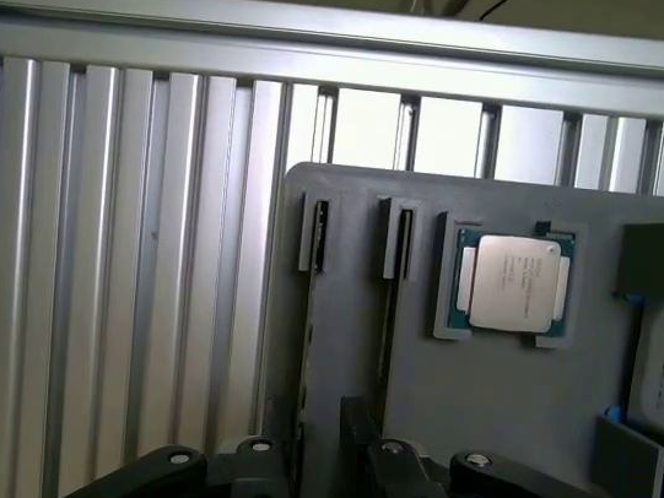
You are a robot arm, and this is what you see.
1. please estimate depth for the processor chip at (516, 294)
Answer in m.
0.215m.
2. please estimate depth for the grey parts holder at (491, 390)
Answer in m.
0.231m.
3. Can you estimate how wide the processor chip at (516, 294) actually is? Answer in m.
0.039m.
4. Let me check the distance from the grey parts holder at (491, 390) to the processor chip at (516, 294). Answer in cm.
5.0cm.
